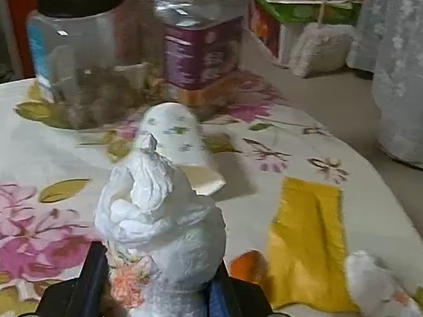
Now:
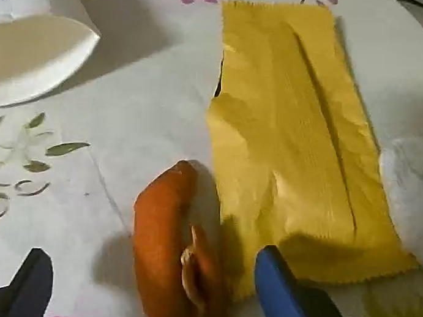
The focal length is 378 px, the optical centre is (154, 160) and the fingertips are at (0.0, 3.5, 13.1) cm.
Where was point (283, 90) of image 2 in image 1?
[306, 225]
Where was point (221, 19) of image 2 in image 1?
[282, 186]
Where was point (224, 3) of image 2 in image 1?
[284, 177]
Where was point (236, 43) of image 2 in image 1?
[287, 199]
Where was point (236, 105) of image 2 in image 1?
[283, 228]
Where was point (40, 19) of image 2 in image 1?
[200, 168]
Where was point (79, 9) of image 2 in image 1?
[215, 165]
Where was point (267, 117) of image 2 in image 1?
[297, 235]
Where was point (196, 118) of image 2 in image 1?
[263, 231]
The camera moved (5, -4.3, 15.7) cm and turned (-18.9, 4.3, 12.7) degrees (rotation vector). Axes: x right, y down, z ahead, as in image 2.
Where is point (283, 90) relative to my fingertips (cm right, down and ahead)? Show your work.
In image 1: (306, 225)
Lens distortion: too large to triangulate
Depth ≈ 14.6 cm
Right of the camera ≈ 5.2 cm
Down from the camera ≈ -2.8 cm
From the fingertips = (right, down, depth) − fingertips = (5.2, -2.8, 14.6) − (0.0, 3.5, 13.1) = (5.2, -6.3, 1.5) cm
Would closing now pinch that exact spot? no
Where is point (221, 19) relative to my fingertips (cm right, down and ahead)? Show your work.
In image 1: (282, 186)
Lens distortion: too large to triangulate
Depth ≈ 16.8 cm
Right of the camera ≈ 3.2 cm
Down from the camera ≈ -6.6 cm
From the fingertips = (right, down, depth) − fingertips = (3.2, -6.6, 16.8) − (0.0, 3.5, 13.1) = (3.2, -10.1, 3.7) cm
Would closing now pinch that exact spot? no
